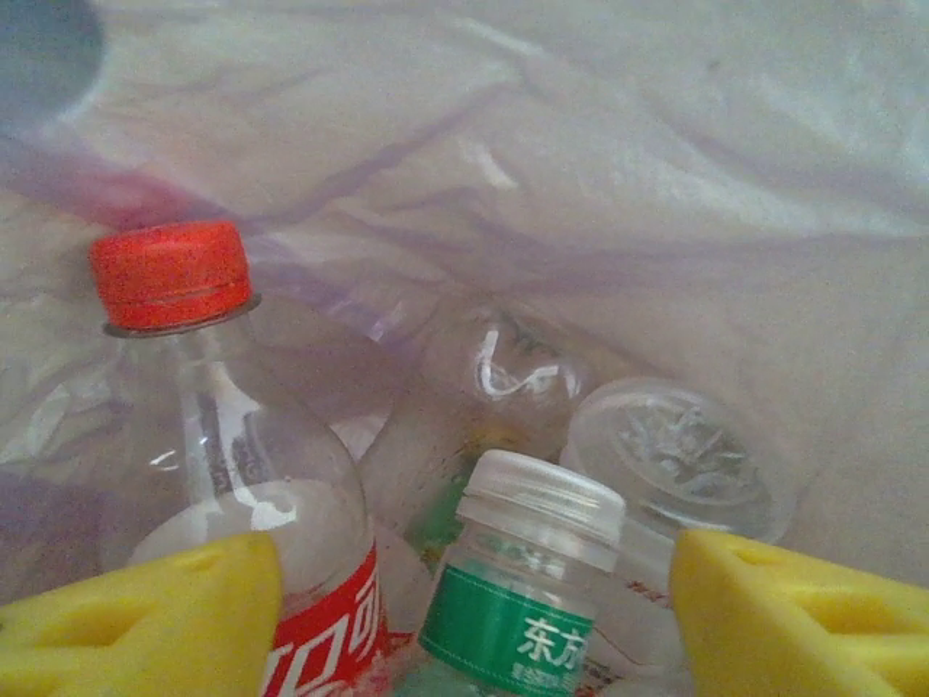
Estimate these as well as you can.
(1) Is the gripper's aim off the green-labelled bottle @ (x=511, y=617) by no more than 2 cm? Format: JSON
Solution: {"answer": false}
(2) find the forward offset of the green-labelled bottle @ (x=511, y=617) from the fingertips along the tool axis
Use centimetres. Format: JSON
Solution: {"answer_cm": 1.6}
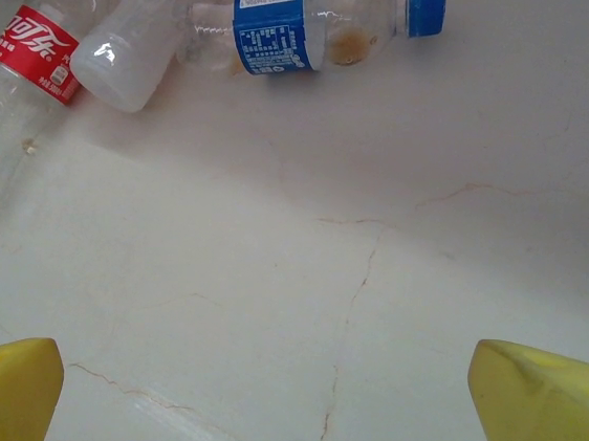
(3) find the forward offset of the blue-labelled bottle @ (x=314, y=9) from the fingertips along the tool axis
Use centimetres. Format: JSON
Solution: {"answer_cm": 17.7}
